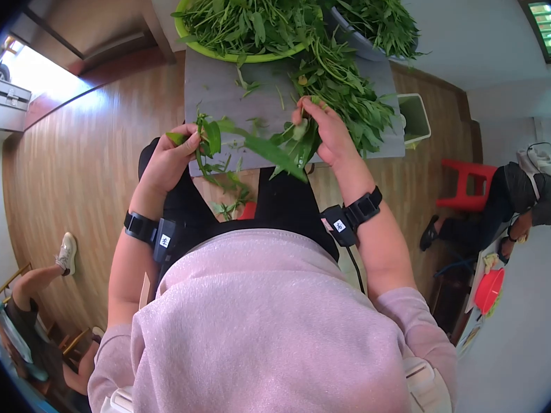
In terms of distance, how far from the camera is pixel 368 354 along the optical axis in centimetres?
15.2

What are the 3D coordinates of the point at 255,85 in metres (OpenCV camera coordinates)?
(-0.047, -0.266, 0.418)

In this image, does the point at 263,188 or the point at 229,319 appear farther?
the point at 263,188

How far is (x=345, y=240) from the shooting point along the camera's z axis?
0.326m

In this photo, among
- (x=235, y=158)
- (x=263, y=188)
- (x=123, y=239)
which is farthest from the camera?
(x=263, y=188)

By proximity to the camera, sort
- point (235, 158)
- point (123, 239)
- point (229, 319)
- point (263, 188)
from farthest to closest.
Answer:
1. point (263, 188)
2. point (235, 158)
3. point (123, 239)
4. point (229, 319)

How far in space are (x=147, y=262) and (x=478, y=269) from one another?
1.531m

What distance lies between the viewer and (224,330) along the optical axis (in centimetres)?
16.5

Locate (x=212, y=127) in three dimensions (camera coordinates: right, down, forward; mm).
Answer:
(-72, -89, 225)

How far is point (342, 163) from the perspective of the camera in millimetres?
327

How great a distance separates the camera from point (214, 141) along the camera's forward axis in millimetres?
227

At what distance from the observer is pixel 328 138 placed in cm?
31.5

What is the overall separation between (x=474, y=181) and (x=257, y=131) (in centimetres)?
140.2

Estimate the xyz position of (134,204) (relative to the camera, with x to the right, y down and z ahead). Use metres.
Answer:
(-0.213, -0.002, 0.274)

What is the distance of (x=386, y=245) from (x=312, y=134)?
217mm

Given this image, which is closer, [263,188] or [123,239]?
[123,239]

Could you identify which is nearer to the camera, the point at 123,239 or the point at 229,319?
the point at 229,319

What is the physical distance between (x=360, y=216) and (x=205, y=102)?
1.265 feet

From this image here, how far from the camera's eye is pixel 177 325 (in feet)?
0.514

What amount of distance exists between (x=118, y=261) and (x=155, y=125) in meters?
0.766

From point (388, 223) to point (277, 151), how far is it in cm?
20.5

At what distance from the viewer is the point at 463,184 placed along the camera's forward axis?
3.384 ft

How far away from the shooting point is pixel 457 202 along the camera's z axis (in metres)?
1.047
